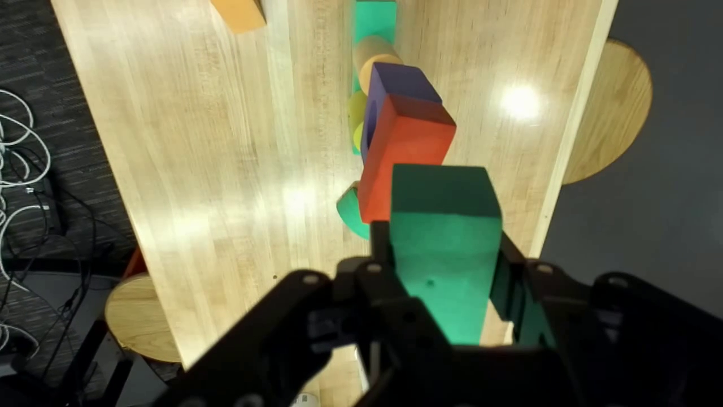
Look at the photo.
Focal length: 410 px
> For this image, determine the depth of the red block located at (x=406, y=152).
A: 0.2 feet
B: 0.3 feet
C: 0.5 feet
D: 0.8 feet
D: 0.8 feet
> Guess how far the green block located at (x=446, y=271) is from the lens.
A: 0.8 feet
B: 0.5 feet
B: 0.5 feet
> From where this photo was taken, how far away is the surface at (x=487, y=148)?
A: 1.8 feet
B: 1.2 feet
A: 1.8 feet
> Tell me how far into the scene the surface at (x=118, y=219) sits, measured from the camera.
A: 1.2 feet
B: 0.6 feet
C: 5.4 feet
D: 2.6 feet
C: 5.4 feet
